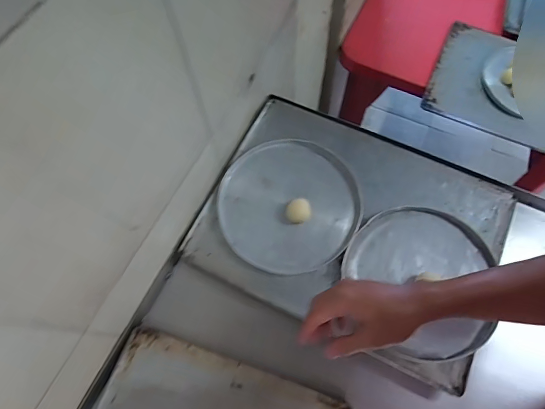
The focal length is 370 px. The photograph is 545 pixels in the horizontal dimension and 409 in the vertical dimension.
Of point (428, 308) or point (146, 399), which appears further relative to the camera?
point (146, 399)

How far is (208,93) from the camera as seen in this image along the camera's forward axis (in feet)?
1.599

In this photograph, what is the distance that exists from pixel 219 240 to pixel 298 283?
0.457 ft

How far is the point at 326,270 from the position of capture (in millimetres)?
553

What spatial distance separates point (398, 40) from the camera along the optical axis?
1.264 metres

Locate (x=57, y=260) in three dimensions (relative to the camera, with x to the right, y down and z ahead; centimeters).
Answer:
(-20.3, 5.4, 35.9)

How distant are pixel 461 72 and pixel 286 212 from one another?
27.81 inches

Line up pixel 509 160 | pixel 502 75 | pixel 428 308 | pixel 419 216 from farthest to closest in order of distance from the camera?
pixel 509 160 > pixel 502 75 > pixel 419 216 > pixel 428 308

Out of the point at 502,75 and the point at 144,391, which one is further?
the point at 502,75

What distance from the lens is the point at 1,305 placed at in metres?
0.312

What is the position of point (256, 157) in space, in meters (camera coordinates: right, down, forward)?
(-0.027, -0.080, 0.626)

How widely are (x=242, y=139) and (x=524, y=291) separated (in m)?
0.460

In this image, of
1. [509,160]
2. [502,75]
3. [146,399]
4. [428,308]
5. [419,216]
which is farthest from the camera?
[509,160]

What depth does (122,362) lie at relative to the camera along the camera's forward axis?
1.742 ft

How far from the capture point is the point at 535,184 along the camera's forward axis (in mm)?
1080

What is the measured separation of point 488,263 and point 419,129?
4.146 ft

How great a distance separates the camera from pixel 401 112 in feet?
5.481

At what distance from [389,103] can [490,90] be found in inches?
31.45

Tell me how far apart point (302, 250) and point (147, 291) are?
24.8 centimetres

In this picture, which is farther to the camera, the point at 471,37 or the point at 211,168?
the point at 471,37

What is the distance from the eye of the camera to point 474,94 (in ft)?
2.900

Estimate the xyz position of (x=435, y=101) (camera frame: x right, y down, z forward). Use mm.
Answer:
(399, -251, 878)

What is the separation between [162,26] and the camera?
342 millimetres
